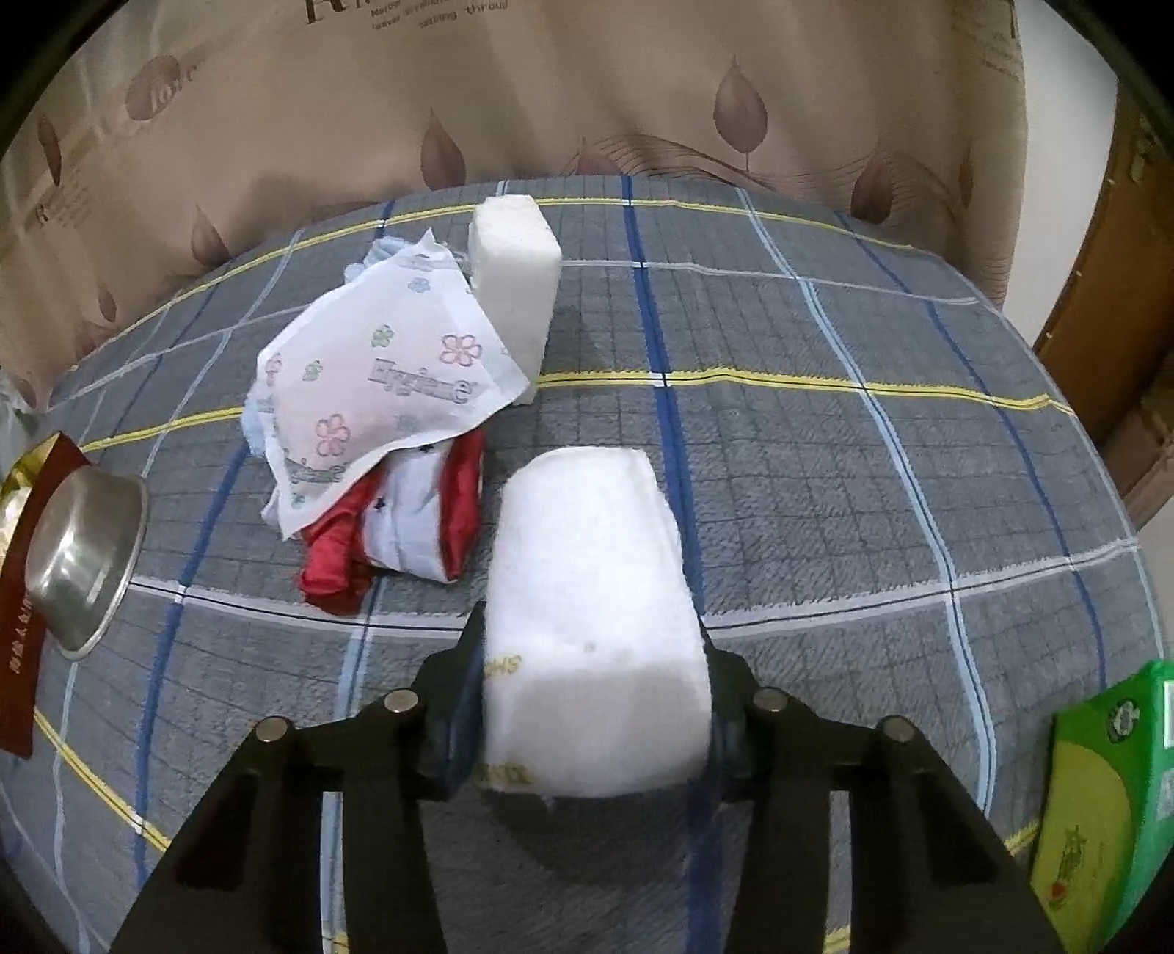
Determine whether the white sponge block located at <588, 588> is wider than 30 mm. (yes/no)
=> Yes
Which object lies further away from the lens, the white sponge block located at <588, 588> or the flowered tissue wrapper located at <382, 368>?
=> The flowered tissue wrapper
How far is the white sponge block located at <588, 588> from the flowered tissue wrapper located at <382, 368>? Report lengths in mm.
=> 90 mm
